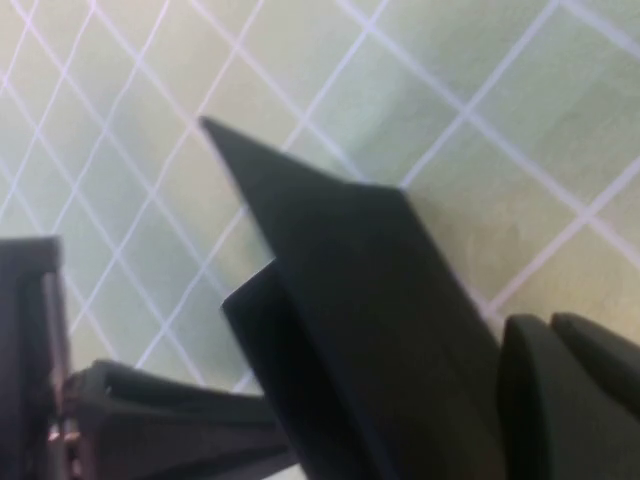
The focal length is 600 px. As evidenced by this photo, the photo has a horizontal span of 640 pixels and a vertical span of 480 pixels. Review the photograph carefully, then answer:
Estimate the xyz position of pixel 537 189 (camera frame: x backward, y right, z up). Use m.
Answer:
(-0.186, 0.067, 0.019)

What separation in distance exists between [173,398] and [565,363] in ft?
0.48

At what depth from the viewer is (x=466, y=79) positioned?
0.20 metres

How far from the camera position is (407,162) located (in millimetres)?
215

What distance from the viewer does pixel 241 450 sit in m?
0.20

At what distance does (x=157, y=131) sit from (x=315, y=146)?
102 mm

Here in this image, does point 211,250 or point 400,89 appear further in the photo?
point 211,250

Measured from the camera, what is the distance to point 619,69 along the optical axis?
0.17m

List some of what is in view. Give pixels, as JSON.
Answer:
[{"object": "lid", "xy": [370, 299]}]

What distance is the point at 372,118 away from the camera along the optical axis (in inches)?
8.83

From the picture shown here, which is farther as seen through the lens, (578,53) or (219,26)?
(219,26)

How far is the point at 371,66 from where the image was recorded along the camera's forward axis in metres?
0.22

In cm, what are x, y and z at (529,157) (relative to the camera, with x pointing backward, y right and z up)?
(-18.8, 6.5, 2.9)

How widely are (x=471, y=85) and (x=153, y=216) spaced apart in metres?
0.17

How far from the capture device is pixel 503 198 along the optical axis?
0.19 m

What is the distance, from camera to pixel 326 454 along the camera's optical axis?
0.614 ft

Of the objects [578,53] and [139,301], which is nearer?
[578,53]

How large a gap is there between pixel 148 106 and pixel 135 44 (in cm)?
3.3
